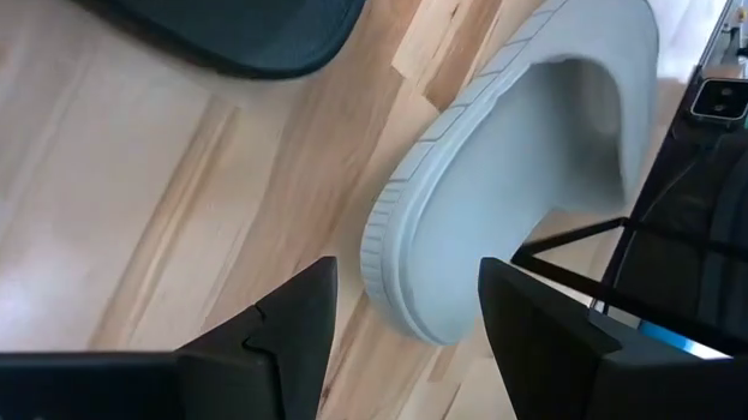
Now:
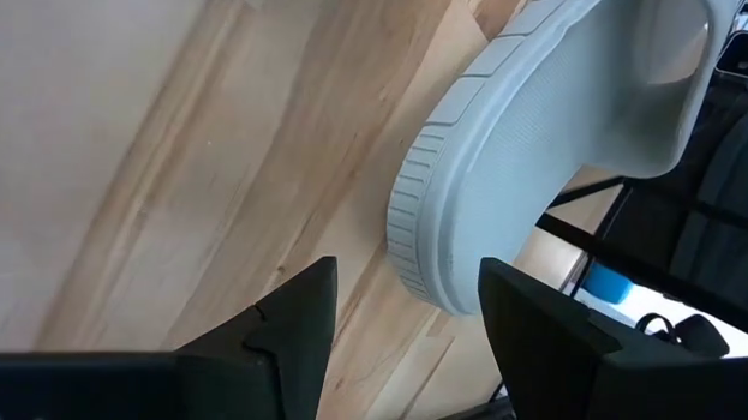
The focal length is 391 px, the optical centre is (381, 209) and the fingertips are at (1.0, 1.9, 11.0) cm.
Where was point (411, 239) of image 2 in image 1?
[378, 274]
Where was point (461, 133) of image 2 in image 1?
[413, 186]
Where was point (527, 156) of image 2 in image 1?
[490, 203]
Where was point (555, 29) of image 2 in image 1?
[488, 98]
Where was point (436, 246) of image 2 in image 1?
[397, 277]
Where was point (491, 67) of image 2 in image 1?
[439, 133]
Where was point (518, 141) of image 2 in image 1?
[476, 190]
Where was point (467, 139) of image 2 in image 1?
[417, 190]
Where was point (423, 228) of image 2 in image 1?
[386, 263]
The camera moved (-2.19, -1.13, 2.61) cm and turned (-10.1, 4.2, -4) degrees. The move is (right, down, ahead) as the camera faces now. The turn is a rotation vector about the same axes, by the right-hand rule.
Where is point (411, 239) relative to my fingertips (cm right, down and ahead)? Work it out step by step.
Match in image 1: (378, 274)
Lens distortion: small
Without the rotation = (378, 274) rotated by (10.1, -4.2, 4) degrees = (347, 203)
Shift in x = 347 - 411 = -64 px
Pixels from centre = 347 - 381 = -34 px
Depth = (focal length * move right - pixels from centre * move ahead) / shift = (391 * (-2.19) - (-34) * 2.61) / (-64) = (-856.29 - (-88.74)) / (-64) = -767.55 / (-64) = 12.0 cm
Right of the camera = (x - centre x) * depth / focal length = (411 - 381) * 12.0 / 391 = 0.9 cm
Down from the camera = (y - centre y) * depth / focal length = (239 - 209) * 12.0 / 391 = 0.9 cm
From the fingertips = (right, down, depth) - fingertips = (0.9, 0.9, 12.0) - (1.0, 1.9, 11.0) = (-0.1, -1.0, 1.0) cm
Between the fingers? maybe
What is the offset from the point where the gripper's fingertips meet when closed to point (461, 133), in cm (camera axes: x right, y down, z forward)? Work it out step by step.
Match in image 1: (413, 186)
Lens distortion: small
Without the rotation = (413, 186) rotated by (10.1, -4.2, 4) degrees = (389, 117)
Shift in x = 389 - 461 = -72 px
Pixels from centre = 389 - 381 = 8 px
Depth = (focal length * move right - pixels from centre * move ahead) / shift = (391 * (-2.19) - 8 * 2.61) / (-72) = (-856.29 - 20.88) / (-72) = -877.17 / (-72) = 12.2 cm
Right of the camera = (x - centre x) * depth / focal length = (461 - 381) * 12.2 / 391 = 2.5 cm
Down from the camera = (y - centre y) * depth / focal length = (133 - 209) * 12.2 / 391 = -2.4 cm
From the fingertips = (right, down, depth) - fingertips = (2.5, -2.4, 12.2) - (1.0, 1.9, 11.0) = (1.5, -4.3, 1.2) cm
Between the fingers? no
